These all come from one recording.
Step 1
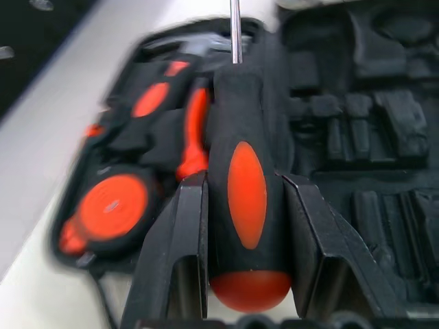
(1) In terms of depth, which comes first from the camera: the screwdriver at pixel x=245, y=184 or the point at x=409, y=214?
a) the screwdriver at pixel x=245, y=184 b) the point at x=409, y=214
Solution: a
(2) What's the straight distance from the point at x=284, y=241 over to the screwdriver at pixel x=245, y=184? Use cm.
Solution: 1.8 centimetres.
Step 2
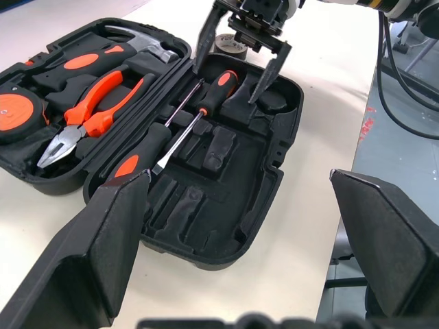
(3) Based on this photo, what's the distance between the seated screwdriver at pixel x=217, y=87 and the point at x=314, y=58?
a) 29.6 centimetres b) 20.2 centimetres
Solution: b
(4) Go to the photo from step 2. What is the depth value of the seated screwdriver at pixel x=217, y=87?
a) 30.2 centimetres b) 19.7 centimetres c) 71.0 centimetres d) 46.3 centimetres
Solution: a
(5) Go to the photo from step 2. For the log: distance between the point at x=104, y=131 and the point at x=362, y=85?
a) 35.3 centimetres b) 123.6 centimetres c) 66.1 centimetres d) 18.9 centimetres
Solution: a
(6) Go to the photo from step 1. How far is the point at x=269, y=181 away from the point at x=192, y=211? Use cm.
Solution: 2.5 centimetres.
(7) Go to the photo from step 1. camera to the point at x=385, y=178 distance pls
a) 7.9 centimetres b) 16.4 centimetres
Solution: b
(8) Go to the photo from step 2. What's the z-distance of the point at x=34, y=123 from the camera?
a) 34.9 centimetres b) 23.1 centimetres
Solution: b
